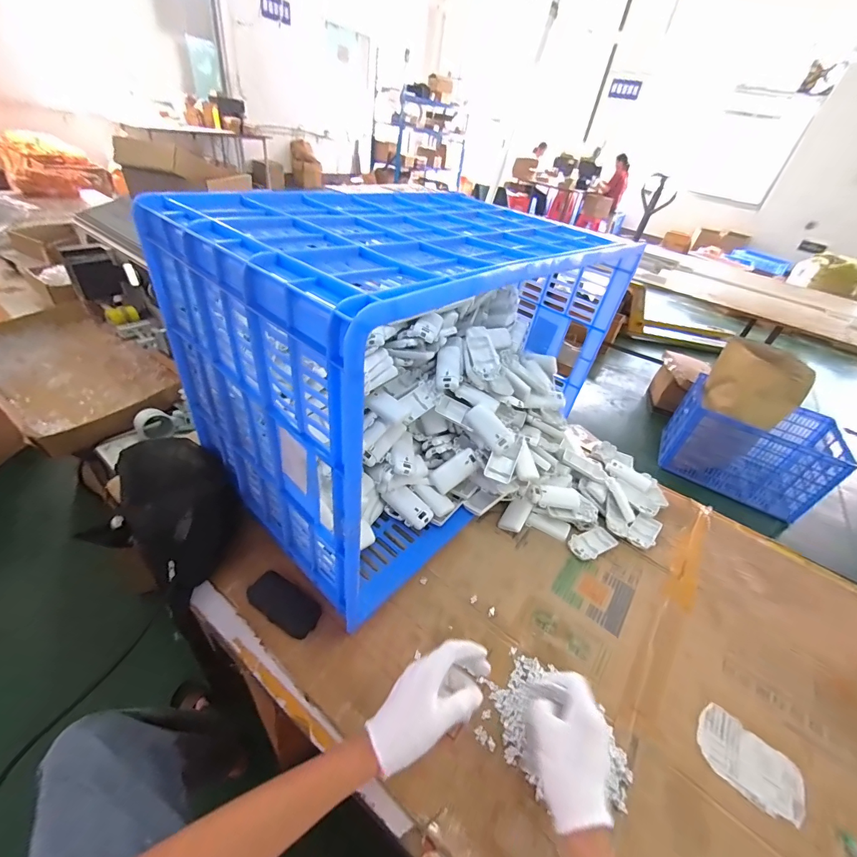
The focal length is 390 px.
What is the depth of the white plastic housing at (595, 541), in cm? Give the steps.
Edges: (572, 553), (608, 531)
True span ≈ 7.9 cm
Span in the image = √((608 − 572)² + (553 − 531)²) = 42 px
Distance from the camera = focal length × true span / span in the image = 390 × 7.9 / 42 = 73.4 cm
